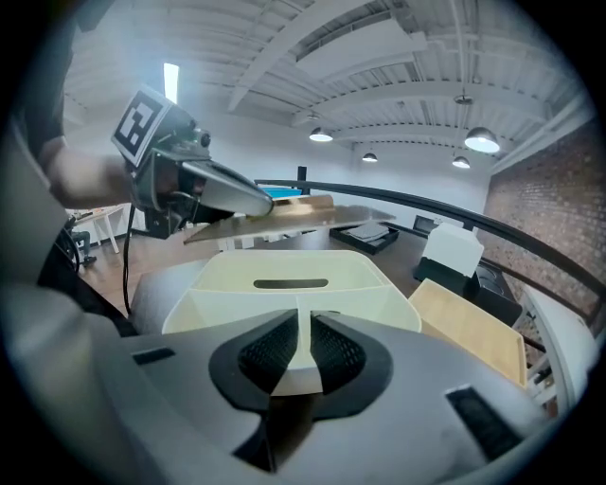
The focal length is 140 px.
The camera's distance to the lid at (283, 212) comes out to 16 cm.
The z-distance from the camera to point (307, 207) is 17 cm.
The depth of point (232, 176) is 16 cm.
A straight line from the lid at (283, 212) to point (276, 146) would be 428 cm long.
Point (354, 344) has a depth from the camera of 6 cm.
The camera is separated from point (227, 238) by 13 cm.
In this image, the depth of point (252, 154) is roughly 323 cm.
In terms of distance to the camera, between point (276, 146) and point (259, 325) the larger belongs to point (276, 146).
